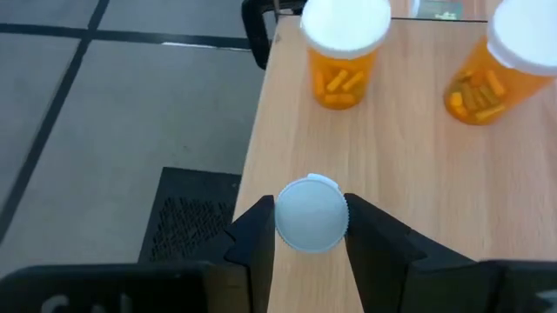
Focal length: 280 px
Input: Does the pale bottle at (311, 214) or the spot at pixel (185, 148) sit farther from the camera? Answer in JSON.
Output: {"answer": "spot at pixel (185, 148)"}
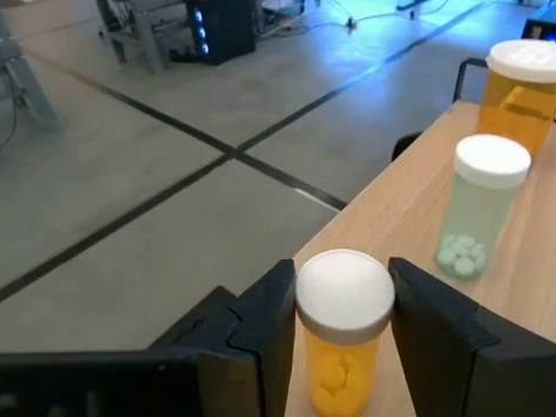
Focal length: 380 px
Input: Does the spot at pixel (103, 178) or the small orange bottle at (338, 336) sit farther from the camera? Answer in JSON.
Output: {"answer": "spot at pixel (103, 178)"}
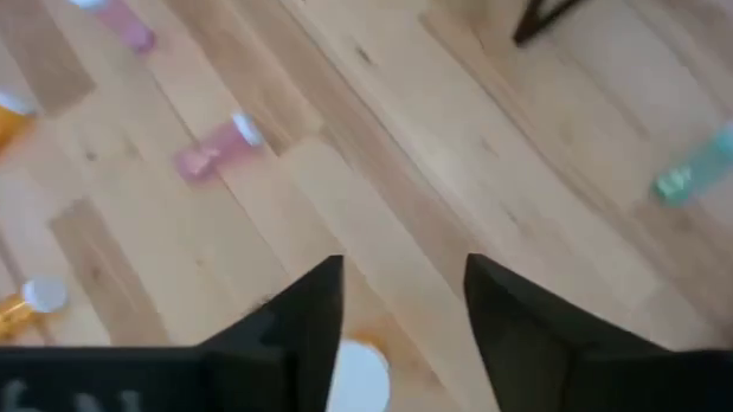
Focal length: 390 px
Input: Does the spot at pixel (516, 226) or the orange bottle at (360, 372) sit farther from the camera? Answer in JSON.
Output: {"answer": "spot at pixel (516, 226)"}
